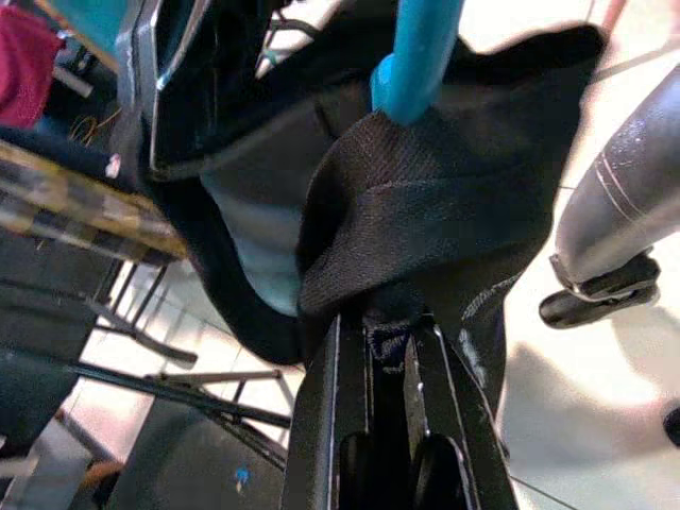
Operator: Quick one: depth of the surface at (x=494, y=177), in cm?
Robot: 10.0 centimetres
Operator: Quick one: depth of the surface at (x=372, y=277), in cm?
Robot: 8.5 centimetres
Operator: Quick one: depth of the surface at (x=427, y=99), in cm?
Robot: 8.5 centimetres
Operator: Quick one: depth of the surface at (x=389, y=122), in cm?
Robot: 8.4 centimetres
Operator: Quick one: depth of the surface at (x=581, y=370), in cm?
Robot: 73.8 centimetres
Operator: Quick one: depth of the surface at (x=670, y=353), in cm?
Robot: 68.8 centimetres
